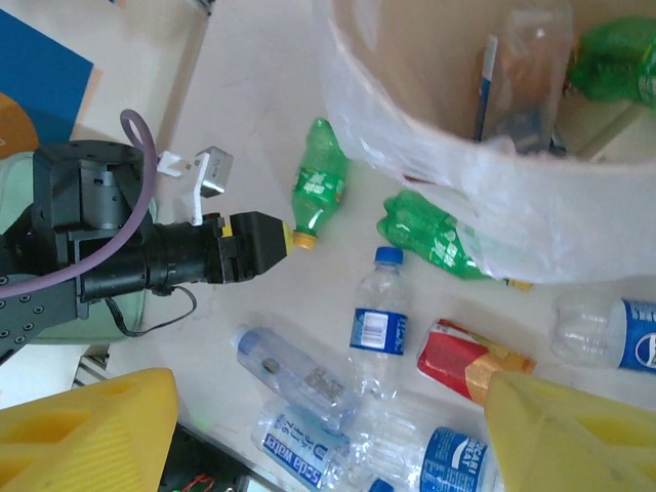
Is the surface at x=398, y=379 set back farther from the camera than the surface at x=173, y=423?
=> yes
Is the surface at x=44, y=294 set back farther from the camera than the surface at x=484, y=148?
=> yes
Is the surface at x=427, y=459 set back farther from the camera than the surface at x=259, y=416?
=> no
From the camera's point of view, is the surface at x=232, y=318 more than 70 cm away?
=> no
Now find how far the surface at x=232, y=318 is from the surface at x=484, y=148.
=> roughly 48.8 cm
